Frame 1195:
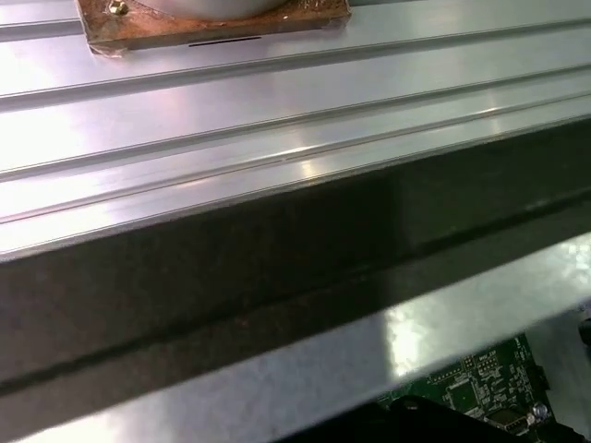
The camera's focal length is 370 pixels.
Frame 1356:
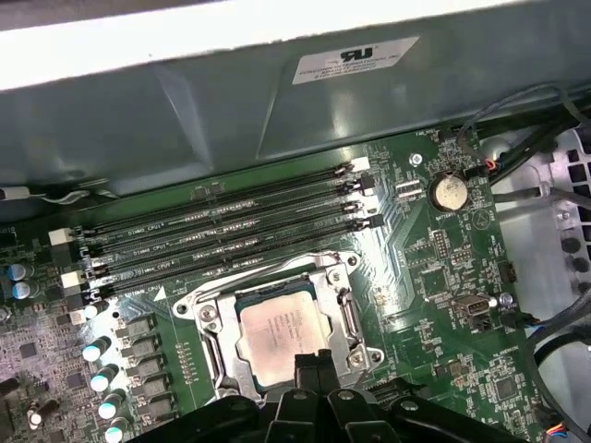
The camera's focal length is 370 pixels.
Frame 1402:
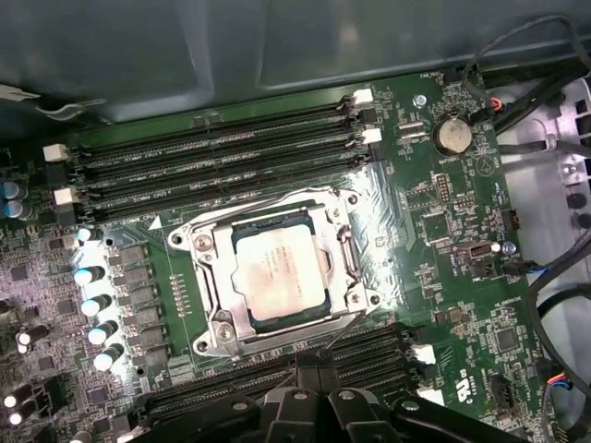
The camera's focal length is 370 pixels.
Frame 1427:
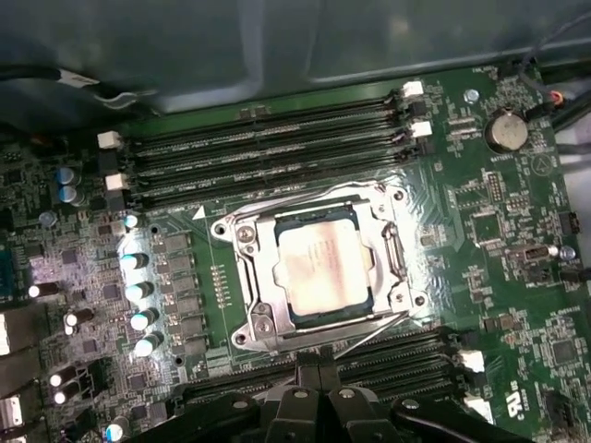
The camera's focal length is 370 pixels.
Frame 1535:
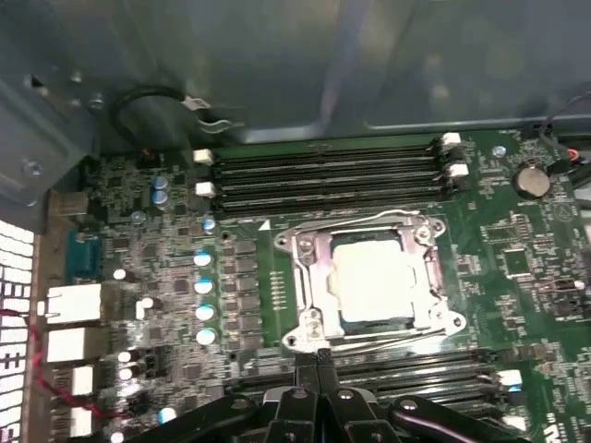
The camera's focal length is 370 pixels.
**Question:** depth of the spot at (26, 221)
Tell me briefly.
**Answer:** 16.4 centimeters.

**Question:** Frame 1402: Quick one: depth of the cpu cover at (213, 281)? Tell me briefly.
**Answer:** Roughly 18.3 centimeters from the viewpoint.

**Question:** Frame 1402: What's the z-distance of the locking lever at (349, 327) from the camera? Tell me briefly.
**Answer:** 19.8 centimeters or so.

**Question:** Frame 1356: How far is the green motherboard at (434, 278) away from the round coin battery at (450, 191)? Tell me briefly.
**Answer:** I get 5.1 centimeters.

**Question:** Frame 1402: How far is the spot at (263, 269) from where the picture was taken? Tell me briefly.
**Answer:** It's roughly 18.4 centimeters from the lens.

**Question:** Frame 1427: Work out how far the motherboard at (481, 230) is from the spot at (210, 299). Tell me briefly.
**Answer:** My estimate is 14.8 centimeters.

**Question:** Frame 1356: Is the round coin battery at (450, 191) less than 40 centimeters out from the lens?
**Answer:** Yes

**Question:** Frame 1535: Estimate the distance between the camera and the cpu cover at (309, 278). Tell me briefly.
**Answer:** Looks like 20.4 centimeters.

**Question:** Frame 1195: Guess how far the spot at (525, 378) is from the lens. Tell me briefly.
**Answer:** Close to 20.2 centimeters.

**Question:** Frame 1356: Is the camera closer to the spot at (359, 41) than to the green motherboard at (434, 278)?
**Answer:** Yes

